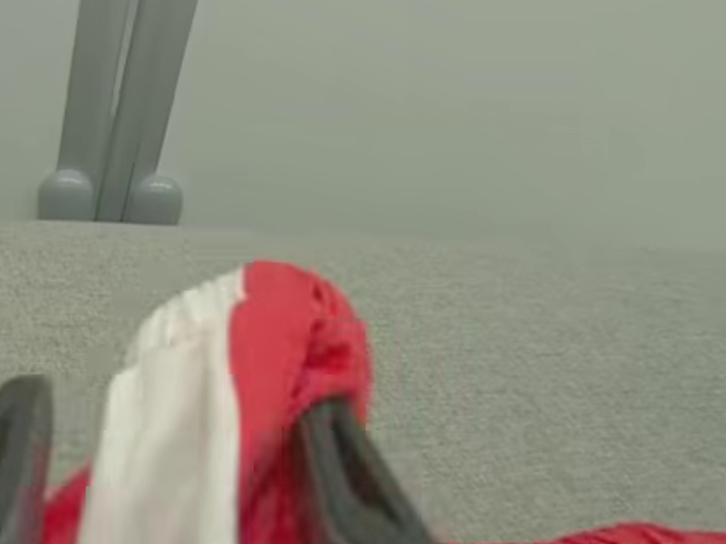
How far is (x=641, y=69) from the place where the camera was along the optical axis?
0.75 meters

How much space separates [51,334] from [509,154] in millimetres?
563

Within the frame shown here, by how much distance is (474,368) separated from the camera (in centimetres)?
29.5

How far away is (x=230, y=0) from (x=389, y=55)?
12.8cm

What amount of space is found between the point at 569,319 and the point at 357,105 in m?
0.34

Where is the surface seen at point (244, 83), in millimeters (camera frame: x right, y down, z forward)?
(-83, -132, 609)

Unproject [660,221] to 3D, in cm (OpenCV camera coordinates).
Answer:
(26.0, -4.3, 87.0)

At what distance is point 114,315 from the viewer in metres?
0.25

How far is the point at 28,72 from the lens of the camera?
0.53 meters

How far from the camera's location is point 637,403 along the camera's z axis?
0.31 meters

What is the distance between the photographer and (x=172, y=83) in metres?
0.58

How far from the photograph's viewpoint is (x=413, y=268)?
351 mm

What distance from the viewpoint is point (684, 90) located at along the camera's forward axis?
78.5 cm

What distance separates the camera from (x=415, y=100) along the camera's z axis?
67.8cm

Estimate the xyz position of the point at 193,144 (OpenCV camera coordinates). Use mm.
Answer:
(-121, -93, 619)
